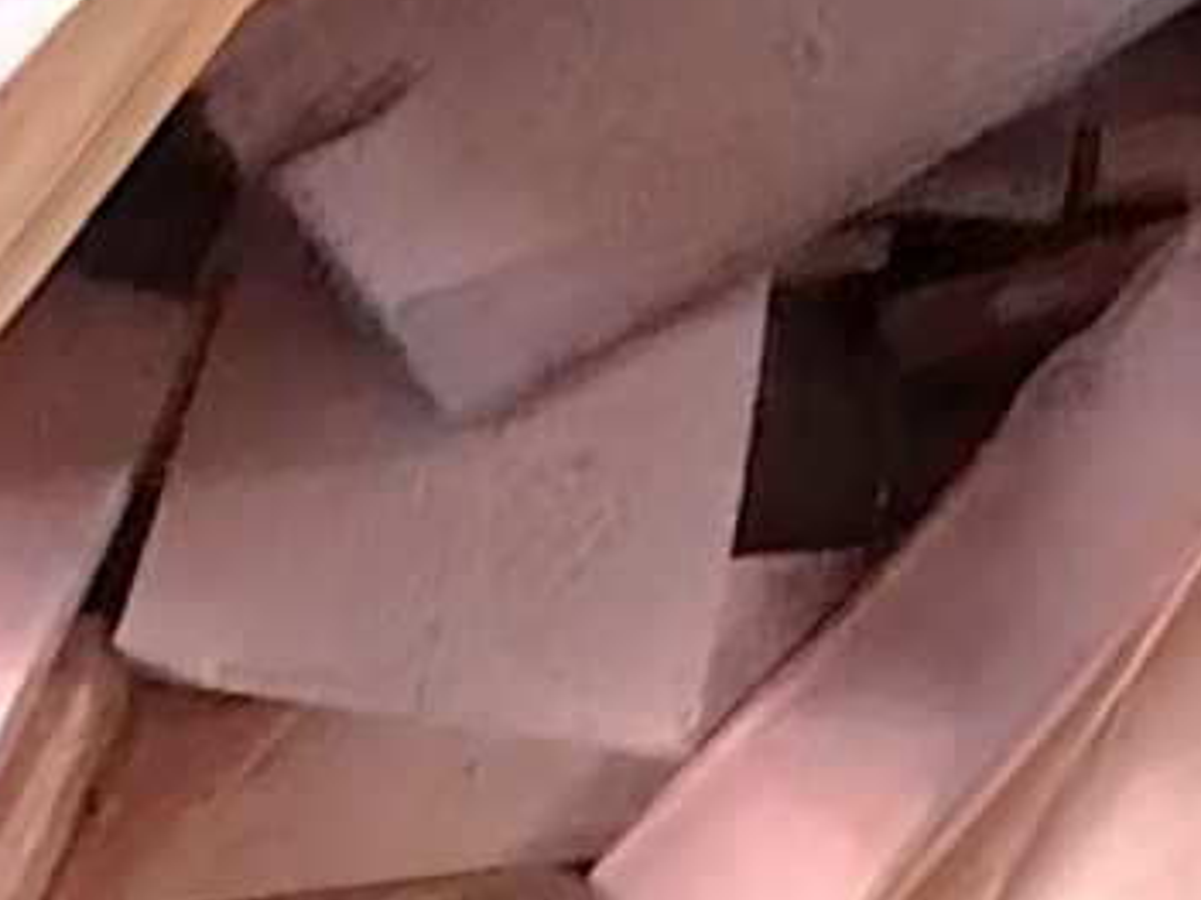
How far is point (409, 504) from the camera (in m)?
1.05
